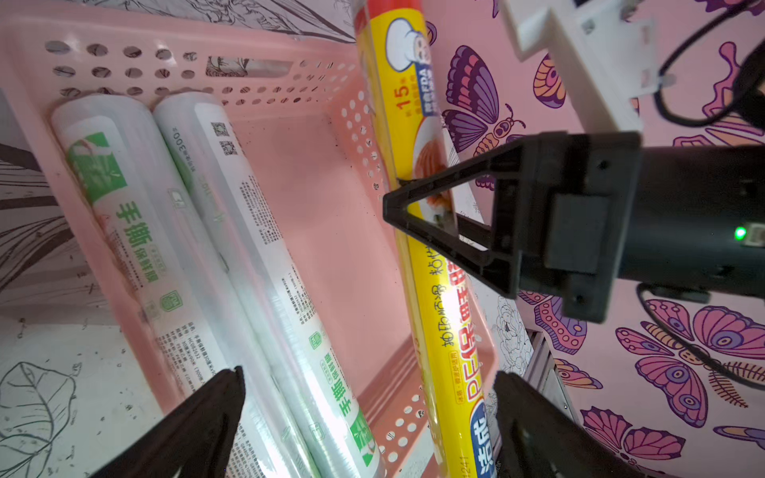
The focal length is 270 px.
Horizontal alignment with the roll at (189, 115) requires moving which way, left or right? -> left
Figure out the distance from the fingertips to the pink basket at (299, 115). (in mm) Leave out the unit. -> 273
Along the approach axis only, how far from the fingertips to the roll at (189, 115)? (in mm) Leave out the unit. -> 134
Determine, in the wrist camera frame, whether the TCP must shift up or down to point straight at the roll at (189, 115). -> up
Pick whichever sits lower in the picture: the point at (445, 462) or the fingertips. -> the point at (445, 462)
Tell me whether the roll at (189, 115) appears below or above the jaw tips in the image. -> above
